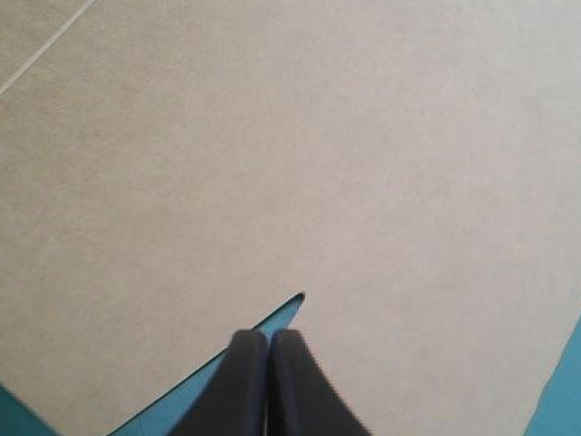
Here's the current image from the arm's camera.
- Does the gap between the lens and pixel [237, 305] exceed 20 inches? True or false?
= false
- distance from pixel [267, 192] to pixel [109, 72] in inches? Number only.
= 4.0
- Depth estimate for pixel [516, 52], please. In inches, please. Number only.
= 12.7
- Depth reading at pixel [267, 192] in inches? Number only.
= 10.9
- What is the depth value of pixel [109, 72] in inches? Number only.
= 11.7
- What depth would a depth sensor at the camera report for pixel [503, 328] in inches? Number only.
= 10.1
